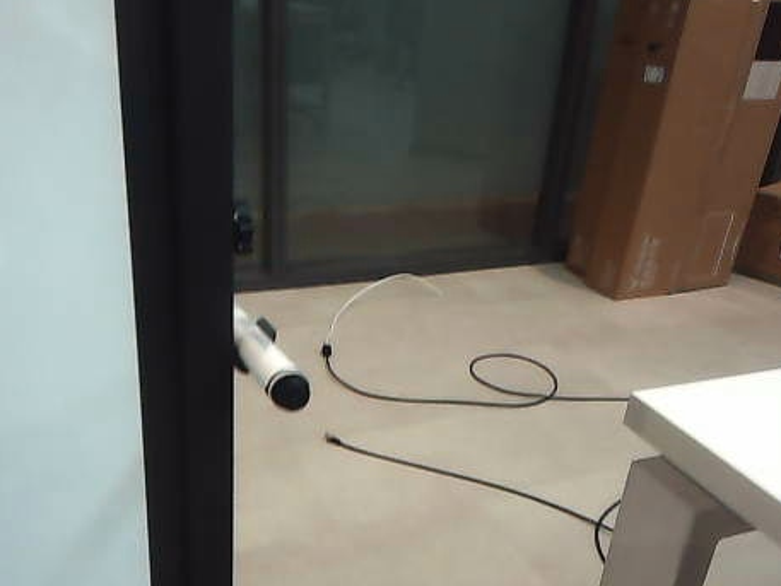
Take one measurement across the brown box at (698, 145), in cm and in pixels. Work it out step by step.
True size: about 54.3 cm
Edges: (597, 124), (764, 159)
Apparent size = sqrt((764 - 597)^2 + (159 - 124)^2) = 171 px
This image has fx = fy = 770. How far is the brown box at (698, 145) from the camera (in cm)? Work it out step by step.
Depth = focal length * true size / apparent size = 770 * 54.3 / 171 = 244.5 cm
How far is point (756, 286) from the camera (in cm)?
292.4
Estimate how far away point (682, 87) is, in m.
2.25
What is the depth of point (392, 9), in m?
2.26
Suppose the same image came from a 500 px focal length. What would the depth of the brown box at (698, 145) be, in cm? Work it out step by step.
Depth = focal length * true size / apparent size = 500 * 54.3 / 171 = 158.8 cm
